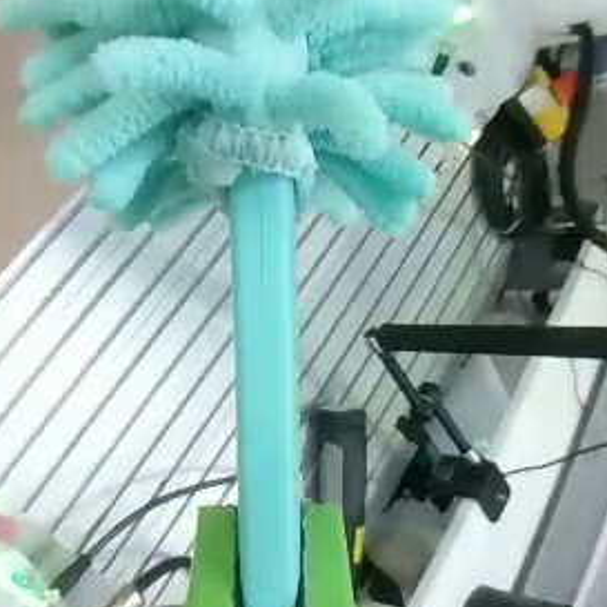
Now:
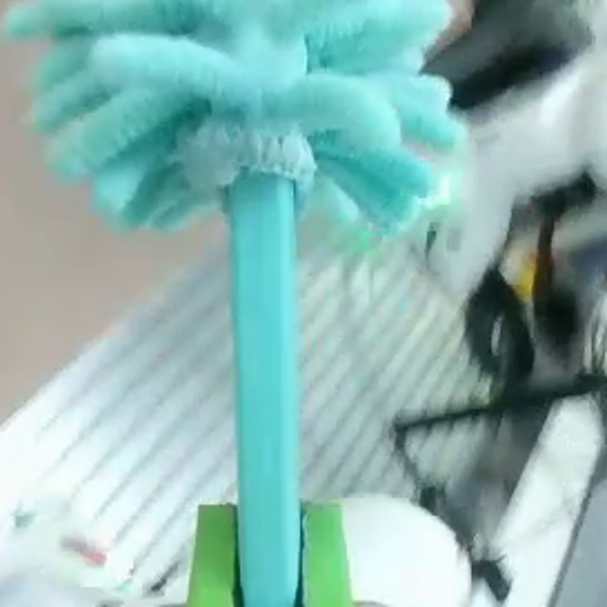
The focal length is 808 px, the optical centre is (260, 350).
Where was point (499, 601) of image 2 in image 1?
[492, 518]
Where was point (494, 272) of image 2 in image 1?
[513, 106]
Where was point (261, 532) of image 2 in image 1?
moved
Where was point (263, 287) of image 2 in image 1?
moved
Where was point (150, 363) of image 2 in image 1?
[66, 271]
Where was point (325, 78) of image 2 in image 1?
moved
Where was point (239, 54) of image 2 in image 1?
moved
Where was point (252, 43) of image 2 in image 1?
moved
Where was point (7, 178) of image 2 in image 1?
out of view
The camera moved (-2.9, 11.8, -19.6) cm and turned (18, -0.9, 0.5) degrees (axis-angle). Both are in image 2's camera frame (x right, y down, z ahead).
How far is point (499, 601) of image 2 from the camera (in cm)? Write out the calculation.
Same point in image 1: (492, 518)
Lens distortion: too large to triangulate
Depth by eye ≈ 91.1 cm
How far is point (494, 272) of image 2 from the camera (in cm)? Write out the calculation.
Same point in image 1: (513, 106)
Lens distortion: too large to triangulate
Depth by eye ≈ 119.4 cm
